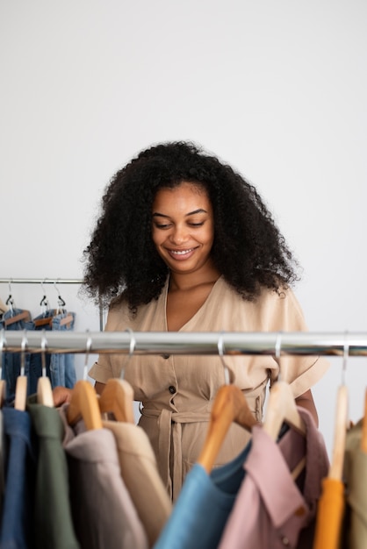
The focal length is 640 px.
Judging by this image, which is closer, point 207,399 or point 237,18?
point 207,399

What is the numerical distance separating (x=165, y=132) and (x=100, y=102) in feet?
1.11

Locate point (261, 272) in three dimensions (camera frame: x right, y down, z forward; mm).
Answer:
(196, -6, 1614)

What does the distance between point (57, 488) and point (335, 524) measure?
0.34 m

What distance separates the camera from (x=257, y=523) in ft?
2.47

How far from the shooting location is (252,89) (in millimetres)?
2938

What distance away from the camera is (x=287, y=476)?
771 mm

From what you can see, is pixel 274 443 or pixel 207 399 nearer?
pixel 274 443

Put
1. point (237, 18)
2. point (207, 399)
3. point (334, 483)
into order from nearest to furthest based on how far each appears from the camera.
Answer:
point (334, 483) → point (207, 399) → point (237, 18)

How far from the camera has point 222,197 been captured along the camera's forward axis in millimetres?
1676

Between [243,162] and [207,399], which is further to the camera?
[243,162]

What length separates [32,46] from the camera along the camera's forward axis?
3010 millimetres

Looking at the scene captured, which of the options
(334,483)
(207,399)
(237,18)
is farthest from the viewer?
(237,18)

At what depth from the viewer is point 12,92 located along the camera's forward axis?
303cm

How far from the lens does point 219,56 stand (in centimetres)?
294

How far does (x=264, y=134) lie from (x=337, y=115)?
13.2 inches

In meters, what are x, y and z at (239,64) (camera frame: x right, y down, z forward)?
(0.26, -0.96, 2.93)

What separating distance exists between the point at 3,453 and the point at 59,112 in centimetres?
238

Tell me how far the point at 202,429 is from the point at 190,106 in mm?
1836

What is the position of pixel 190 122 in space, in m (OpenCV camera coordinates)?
(0.03, -0.70, 2.96)

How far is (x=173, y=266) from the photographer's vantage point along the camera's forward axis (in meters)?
1.64

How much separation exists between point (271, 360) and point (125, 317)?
43 centimetres

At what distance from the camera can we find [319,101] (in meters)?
2.90
